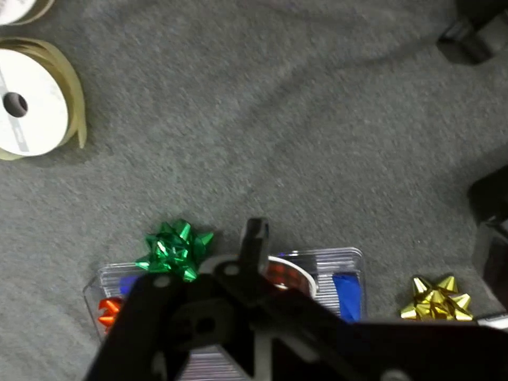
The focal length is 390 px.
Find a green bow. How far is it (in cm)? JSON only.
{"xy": [175, 250], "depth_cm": 33.8}
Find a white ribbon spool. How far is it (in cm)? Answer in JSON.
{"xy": [44, 106], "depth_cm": 30.3}
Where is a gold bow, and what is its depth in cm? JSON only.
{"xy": [436, 301], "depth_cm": 35.5}
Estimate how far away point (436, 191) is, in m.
0.335
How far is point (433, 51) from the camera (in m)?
0.294
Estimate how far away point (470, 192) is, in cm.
32.8
